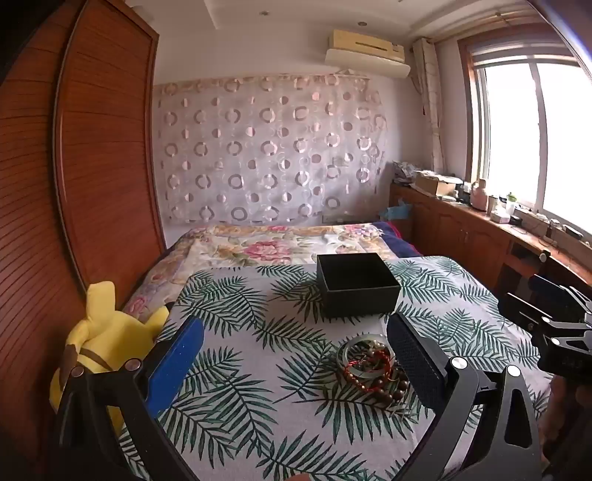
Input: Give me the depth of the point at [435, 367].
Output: 6.3 centimetres
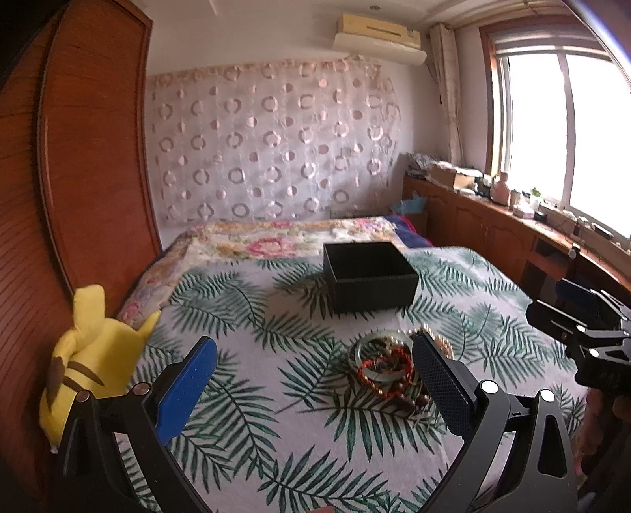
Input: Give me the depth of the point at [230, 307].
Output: 36.0 centimetres
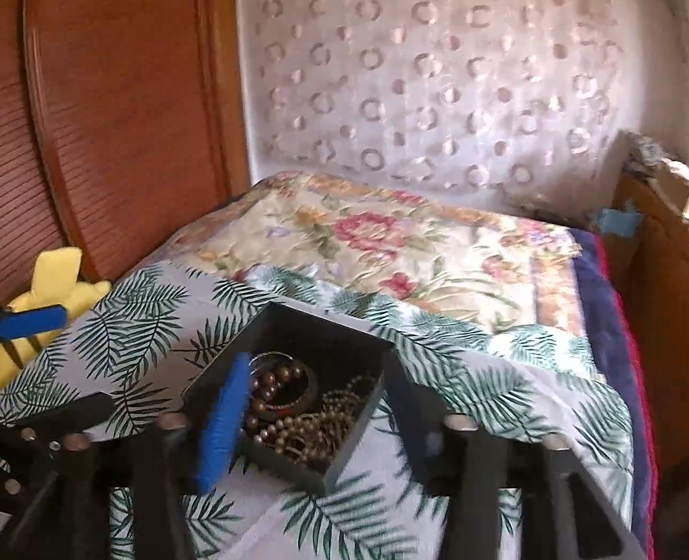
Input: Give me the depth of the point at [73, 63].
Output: 51.4 centimetres
